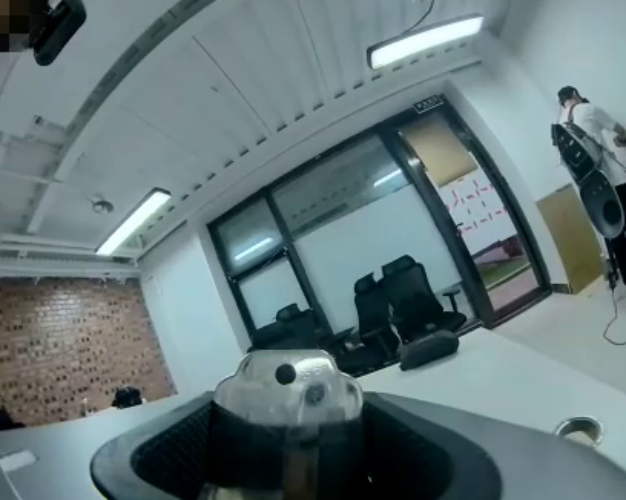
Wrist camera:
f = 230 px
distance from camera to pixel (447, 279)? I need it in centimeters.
It's 230.3 cm away.

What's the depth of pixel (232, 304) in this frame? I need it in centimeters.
Depth: 263.3 cm.

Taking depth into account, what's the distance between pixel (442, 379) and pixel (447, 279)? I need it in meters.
They're about 2.196 m apart.

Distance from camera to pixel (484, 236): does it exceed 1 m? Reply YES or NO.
YES.

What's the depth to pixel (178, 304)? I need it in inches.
I'd say 101.6 in.

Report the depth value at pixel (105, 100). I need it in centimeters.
100.2 cm from the camera.

